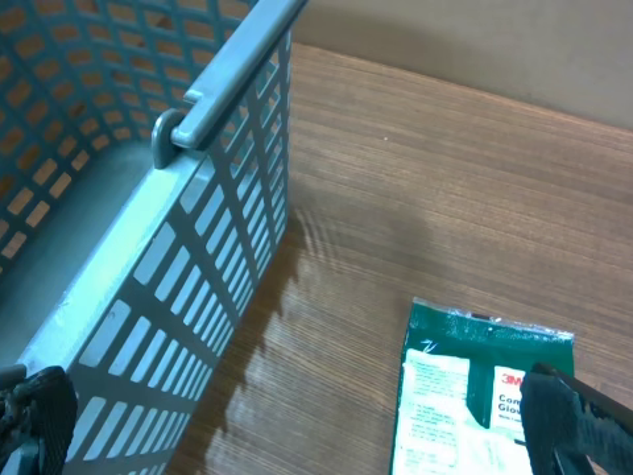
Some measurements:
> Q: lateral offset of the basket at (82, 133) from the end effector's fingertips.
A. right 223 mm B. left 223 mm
B. left 223 mm
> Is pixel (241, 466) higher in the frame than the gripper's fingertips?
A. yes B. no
B. no
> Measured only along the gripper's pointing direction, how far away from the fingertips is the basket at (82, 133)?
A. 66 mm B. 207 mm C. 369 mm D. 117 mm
C. 369 mm
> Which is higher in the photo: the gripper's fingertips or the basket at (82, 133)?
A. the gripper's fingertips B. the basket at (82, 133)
B. the basket at (82, 133)
